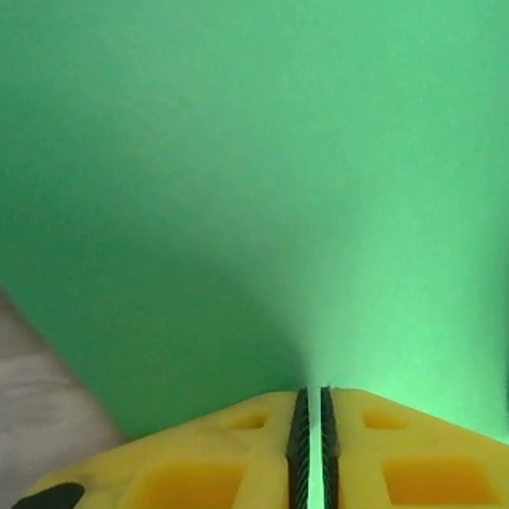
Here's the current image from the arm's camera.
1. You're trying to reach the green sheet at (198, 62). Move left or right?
left
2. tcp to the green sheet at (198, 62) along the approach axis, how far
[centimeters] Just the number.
0.5
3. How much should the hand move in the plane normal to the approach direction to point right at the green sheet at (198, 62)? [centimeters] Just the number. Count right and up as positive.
-1.4, 5.3
